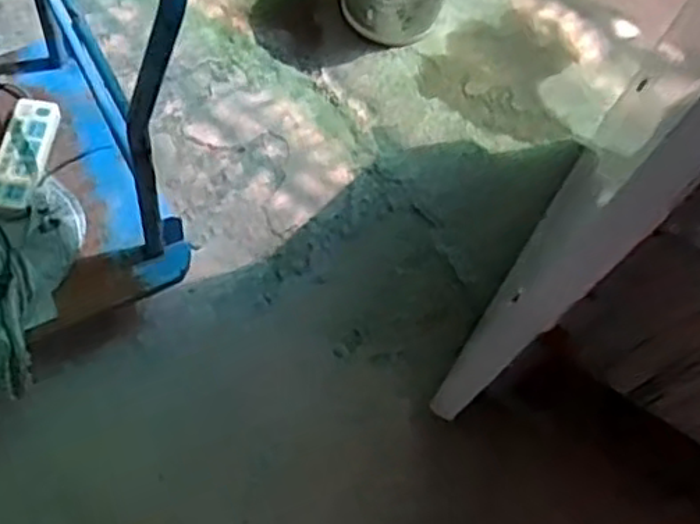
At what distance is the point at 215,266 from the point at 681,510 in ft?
2.872

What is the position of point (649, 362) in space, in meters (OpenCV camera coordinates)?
(0.348, 0.116, 1.015)

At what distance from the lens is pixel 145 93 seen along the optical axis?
3.256ft

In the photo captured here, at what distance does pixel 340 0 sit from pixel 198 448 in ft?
3.390

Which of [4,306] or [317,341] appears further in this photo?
[317,341]

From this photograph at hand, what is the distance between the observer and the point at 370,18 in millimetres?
1793

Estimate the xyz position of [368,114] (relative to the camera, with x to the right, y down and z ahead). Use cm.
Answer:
(3.7, -31.1, 174.1)

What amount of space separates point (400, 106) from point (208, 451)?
81.2cm

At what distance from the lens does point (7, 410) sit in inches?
53.90

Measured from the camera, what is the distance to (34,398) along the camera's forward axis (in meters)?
1.389

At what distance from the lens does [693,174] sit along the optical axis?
75.2 cm

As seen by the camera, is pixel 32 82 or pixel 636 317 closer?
pixel 636 317

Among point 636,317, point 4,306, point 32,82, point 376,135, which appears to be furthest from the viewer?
point 376,135

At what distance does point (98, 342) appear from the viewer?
1445mm

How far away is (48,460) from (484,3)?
4.400 ft

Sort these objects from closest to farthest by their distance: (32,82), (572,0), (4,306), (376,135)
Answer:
1. (4,306)
2. (32,82)
3. (376,135)
4. (572,0)

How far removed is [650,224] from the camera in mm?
831

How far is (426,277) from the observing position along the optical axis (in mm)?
1617

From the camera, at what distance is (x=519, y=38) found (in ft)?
6.184

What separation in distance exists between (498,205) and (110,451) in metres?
0.908

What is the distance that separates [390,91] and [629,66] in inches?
21.55

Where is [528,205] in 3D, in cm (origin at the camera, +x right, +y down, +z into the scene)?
(36.4, -11.9, 174.9)

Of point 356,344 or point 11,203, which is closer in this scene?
point 11,203
